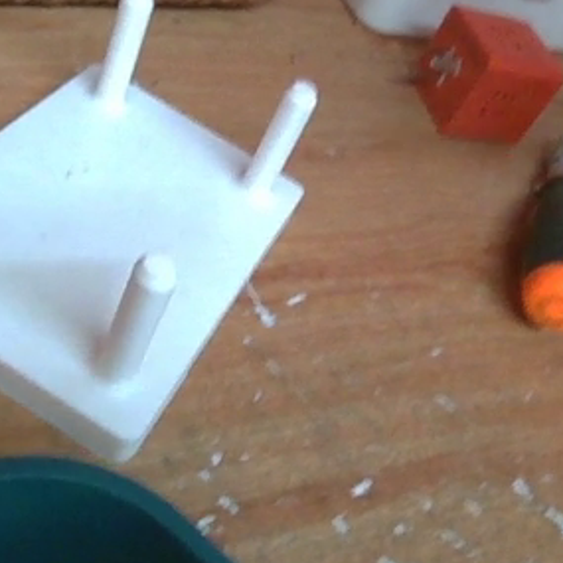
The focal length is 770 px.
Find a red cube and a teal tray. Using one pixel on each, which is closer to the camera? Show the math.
Red cube: pixel (492, 76), depth ≈ 44.1 cm
Teal tray: pixel (36, 560), depth ≈ 20.2 cm
Comparison: 20.2 < 44.1
Answer: teal tray
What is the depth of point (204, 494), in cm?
26.0
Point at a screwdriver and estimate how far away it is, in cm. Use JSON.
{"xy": [562, 245], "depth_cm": 37.4}
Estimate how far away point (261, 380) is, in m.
0.301
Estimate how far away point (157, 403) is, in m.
0.261
